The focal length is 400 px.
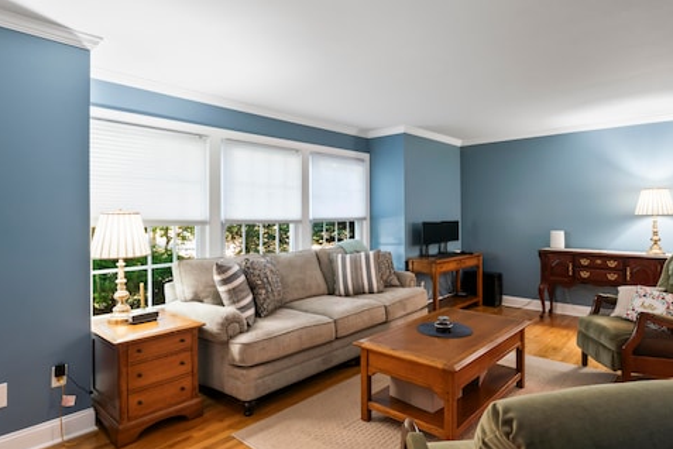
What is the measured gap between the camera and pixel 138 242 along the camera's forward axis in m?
2.66

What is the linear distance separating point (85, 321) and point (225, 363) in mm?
917

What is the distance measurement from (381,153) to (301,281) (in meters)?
2.33

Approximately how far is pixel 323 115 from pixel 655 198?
148 inches

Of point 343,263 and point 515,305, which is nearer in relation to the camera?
point 343,263

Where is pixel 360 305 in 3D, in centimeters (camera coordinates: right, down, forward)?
(22, 71, 359)

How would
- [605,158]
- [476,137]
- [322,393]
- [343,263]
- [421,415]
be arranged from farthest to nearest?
[476,137], [605,158], [343,263], [322,393], [421,415]

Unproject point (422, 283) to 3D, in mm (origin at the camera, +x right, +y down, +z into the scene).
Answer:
(1191, 798, 5559)

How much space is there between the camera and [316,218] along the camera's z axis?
486 cm

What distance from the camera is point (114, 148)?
319 cm

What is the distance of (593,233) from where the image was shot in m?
5.06

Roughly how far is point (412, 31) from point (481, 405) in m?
2.35

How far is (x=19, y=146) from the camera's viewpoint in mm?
2351

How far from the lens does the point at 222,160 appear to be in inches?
155

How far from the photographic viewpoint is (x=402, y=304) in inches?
159

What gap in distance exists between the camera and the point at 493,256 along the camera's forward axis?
603 cm

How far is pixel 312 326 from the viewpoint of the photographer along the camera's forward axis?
3.10m

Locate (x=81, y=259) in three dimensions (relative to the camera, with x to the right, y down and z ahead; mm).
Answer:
(-1606, 213, 2601)

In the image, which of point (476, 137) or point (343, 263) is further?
point (476, 137)

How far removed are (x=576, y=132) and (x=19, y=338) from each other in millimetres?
5940

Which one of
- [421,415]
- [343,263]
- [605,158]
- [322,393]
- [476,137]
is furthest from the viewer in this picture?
[476,137]

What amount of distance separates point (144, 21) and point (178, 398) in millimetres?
2325

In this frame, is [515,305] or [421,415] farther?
[515,305]
